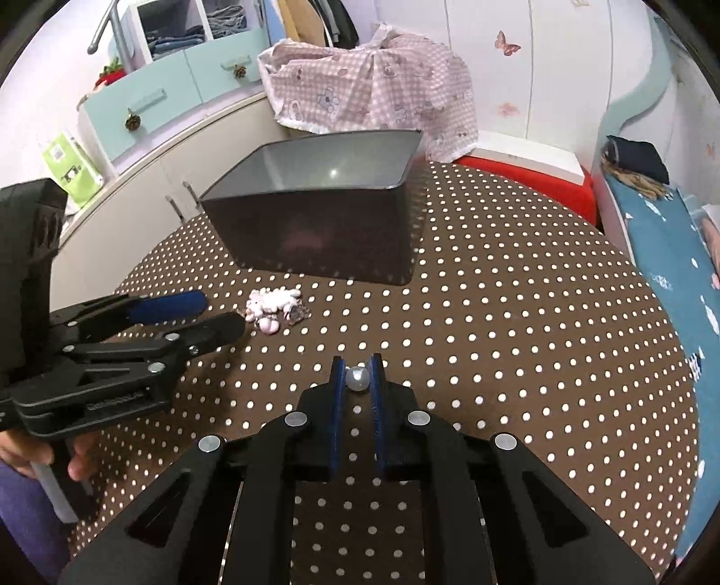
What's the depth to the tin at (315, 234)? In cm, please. 15.9 cm
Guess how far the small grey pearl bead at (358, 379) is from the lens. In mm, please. 128 mm
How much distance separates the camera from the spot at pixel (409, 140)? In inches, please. 6.6 in
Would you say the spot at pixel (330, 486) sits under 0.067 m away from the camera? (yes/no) No
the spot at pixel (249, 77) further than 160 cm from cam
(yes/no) No
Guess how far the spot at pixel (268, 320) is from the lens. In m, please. 0.161 m
